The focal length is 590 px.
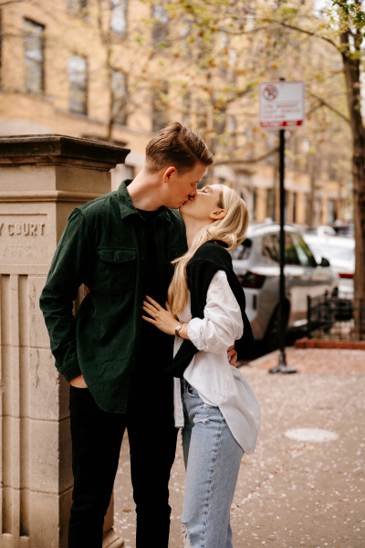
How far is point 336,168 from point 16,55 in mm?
26252

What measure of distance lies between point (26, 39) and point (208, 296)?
17068mm

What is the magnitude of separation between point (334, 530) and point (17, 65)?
16.5 meters

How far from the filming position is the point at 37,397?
2885 mm

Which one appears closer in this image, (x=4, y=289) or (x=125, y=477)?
(x=4, y=289)

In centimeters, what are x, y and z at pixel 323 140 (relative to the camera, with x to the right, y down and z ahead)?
(304, -288, 1267)

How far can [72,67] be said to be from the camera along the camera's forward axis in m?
20.2

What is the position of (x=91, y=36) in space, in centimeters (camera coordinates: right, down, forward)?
(-264, -692, 1712)

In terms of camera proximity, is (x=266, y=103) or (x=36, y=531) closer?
(x=36, y=531)

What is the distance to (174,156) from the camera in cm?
246

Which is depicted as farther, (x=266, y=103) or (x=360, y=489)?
(x=266, y=103)

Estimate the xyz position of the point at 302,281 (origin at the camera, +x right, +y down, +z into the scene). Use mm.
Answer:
(1958, 127, 9602)

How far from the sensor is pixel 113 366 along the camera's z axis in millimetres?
2449

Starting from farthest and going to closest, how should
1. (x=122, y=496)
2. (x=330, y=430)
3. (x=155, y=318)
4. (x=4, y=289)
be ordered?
(x=330, y=430)
(x=122, y=496)
(x=4, y=289)
(x=155, y=318)

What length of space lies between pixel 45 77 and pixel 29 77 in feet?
4.84

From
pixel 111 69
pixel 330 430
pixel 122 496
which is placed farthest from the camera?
pixel 111 69

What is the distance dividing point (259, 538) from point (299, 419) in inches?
87.3

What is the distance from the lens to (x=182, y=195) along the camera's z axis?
2510mm

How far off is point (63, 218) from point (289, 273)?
6775 mm

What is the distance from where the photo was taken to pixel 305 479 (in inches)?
168

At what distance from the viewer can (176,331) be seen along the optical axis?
2.45m

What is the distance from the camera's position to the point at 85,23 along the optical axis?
52.0ft

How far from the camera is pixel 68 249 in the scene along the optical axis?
2422 mm
